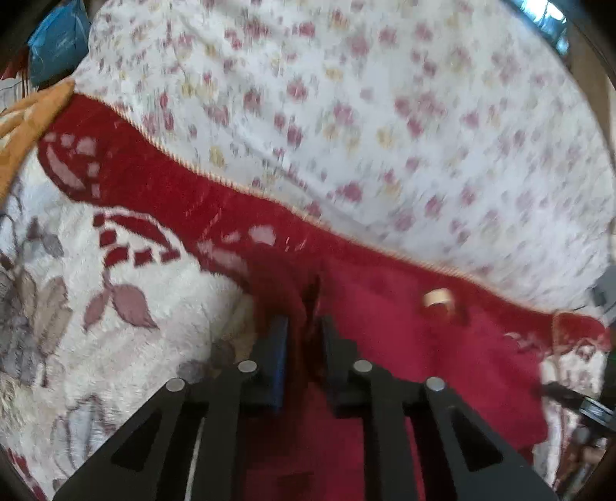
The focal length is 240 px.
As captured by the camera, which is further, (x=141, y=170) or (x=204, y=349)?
(x=141, y=170)

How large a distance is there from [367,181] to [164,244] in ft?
0.76

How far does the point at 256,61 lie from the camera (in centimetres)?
21.5

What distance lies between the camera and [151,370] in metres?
0.12

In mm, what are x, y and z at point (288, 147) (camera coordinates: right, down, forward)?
(-19, -128, 251)

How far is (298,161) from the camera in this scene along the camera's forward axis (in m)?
0.26

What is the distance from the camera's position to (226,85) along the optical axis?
0.22 metres

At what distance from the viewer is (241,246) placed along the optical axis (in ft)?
0.68

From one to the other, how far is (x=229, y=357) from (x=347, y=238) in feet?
0.66

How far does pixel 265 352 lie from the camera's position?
0.291 feet

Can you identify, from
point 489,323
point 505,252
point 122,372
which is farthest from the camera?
point 505,252

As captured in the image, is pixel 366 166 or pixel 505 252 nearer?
pixel 366 166

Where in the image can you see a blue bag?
[57, 42]

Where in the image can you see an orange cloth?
(34, 112)

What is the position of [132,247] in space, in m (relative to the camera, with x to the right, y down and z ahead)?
(-0.169, -0.011, 0.187)

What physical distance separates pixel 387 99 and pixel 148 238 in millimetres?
313

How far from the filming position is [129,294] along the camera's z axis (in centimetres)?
15.7

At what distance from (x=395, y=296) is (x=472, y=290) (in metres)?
0.18

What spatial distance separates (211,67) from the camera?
0.21 metres
